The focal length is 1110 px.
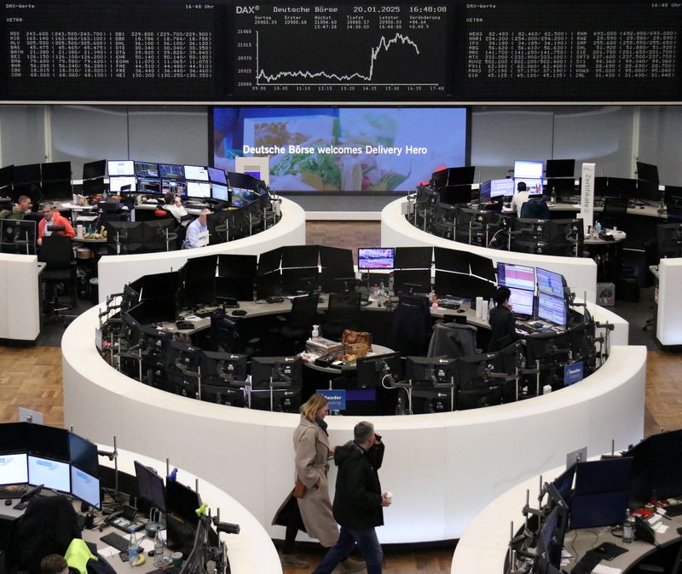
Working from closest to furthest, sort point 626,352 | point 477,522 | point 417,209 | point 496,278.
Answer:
point 477,522
point 626,352
point 496,278
point 417,209

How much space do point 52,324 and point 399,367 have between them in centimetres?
570

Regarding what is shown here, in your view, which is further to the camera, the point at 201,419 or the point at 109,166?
the point at 109,166

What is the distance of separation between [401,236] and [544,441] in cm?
566

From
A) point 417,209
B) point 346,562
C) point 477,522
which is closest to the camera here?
point 477,522

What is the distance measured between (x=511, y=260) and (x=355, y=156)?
684cm

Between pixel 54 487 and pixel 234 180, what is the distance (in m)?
8.92

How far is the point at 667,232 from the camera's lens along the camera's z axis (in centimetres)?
1238

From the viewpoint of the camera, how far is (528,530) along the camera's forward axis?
573 cm

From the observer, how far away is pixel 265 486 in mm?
7191

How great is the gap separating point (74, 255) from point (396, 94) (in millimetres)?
5749

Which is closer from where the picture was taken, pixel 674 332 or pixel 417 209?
pixel 674 332

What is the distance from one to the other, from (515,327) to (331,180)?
901 cm

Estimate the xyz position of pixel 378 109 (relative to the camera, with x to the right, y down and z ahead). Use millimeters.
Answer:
(589, -2825, 17578)

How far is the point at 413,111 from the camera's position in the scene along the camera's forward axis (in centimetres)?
1755

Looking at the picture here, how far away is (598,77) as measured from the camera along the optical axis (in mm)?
16219

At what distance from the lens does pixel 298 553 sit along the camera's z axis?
724 centimetres

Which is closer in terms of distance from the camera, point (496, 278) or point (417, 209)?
point (496, 278)

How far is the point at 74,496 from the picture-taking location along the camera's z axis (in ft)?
21.2

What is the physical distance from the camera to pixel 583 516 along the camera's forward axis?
240 inches

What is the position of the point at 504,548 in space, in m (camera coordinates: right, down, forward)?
(0.83, 1.33, 5.62)

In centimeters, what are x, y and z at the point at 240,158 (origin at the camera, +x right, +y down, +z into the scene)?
(-148, -190, 1636)

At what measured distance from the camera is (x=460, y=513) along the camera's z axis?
7312mm
